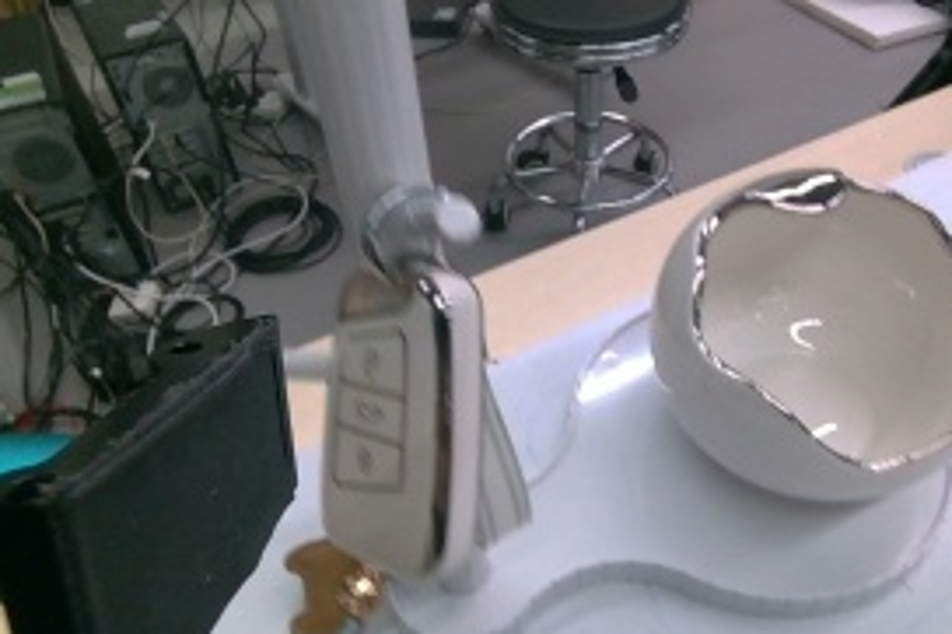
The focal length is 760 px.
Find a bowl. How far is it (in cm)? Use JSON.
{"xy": [834, 352], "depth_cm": 34.3}
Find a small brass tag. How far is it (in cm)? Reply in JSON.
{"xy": [323, 604], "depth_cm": 28.7}
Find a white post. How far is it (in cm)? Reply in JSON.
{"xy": [337, 47], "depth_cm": 14.3}
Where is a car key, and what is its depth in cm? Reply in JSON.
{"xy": [400, 415], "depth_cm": 16.3}
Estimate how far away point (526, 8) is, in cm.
114.8
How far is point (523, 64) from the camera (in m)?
1.952
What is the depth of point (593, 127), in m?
1.419
